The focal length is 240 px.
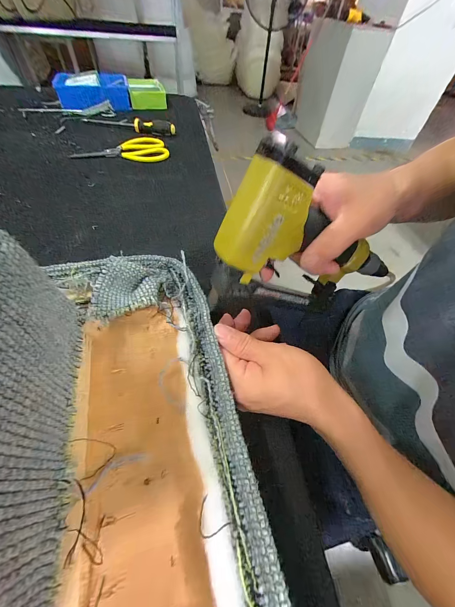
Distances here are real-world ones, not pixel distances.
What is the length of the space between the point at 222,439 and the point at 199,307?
0.406ft

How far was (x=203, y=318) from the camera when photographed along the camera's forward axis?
24.7 cm

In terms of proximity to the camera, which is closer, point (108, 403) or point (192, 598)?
point (192, 598)

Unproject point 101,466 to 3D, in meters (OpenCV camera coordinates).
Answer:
(-0.088, 0.114, 0.170)

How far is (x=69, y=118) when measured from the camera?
2.198 feet

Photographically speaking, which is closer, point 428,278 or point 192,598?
point 192,598

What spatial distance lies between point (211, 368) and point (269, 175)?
6.28 inches

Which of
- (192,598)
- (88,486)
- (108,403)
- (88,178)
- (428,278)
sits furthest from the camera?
(88,178)

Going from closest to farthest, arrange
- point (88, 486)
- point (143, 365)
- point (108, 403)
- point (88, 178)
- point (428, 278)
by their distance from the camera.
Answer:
point (88, 486) < point (108, 403) < point (143, 365) < point (428, 278) < point (88, 178)

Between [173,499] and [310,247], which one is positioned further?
[310,247]

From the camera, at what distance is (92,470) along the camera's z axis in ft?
0.553

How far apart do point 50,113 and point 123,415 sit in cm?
88.2

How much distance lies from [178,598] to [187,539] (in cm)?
2.4

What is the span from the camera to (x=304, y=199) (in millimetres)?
182

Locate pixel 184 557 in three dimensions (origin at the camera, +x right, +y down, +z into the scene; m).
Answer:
(-0.026, 0.155, 0.149)

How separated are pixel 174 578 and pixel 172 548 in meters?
0.013

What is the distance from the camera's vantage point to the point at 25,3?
146.0cm

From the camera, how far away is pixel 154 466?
17.5 cm

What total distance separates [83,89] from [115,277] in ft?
2.462

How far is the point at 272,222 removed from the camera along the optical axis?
184mm

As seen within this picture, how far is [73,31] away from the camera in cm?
181.1

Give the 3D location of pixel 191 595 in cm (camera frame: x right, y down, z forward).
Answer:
(-2.1, 16.7, 13.9)

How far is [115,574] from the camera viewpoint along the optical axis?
0.142m
